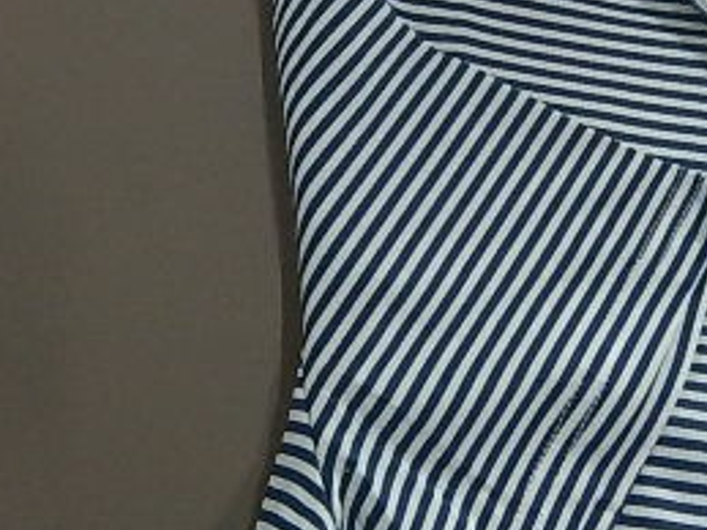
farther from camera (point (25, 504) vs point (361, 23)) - Point (361, 23)
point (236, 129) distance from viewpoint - 40.0 centimeters
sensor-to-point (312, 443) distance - 36.8 centimeters
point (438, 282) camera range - 39.0 centimeters
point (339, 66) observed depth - 40.5 centimeters
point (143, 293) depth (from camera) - 37.7 centimeters
